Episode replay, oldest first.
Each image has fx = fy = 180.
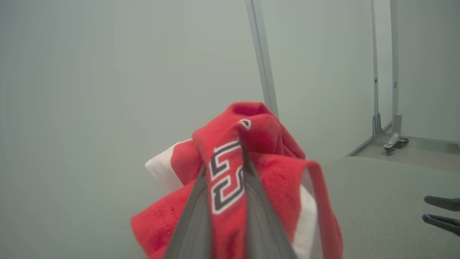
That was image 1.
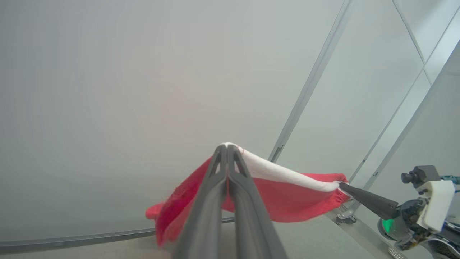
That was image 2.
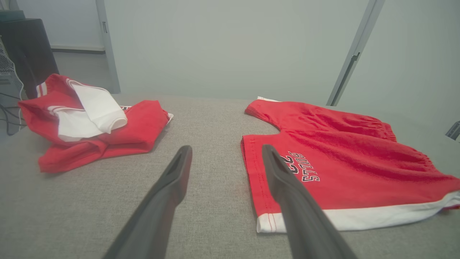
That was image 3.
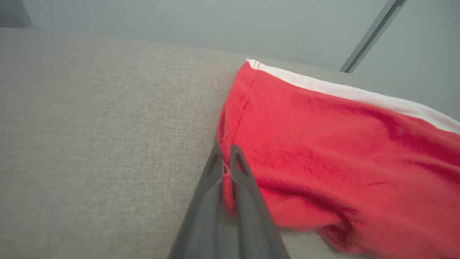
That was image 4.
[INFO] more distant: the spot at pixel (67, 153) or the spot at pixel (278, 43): The spot at pixel (278, 43)
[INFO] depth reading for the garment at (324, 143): 132 mm
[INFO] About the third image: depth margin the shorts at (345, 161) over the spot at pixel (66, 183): 71 mm
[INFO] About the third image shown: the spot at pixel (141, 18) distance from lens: 587 mm
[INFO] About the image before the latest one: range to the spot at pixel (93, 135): 230 mm
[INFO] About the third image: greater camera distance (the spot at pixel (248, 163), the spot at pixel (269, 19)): The spot at pixel (269, 19)
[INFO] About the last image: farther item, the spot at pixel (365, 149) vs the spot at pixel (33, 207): The spot at pixel (365, 149)
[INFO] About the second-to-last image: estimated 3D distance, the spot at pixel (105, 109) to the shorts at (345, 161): 374 mm
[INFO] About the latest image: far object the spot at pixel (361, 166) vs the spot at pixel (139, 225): The spot at pixel (361, 166)
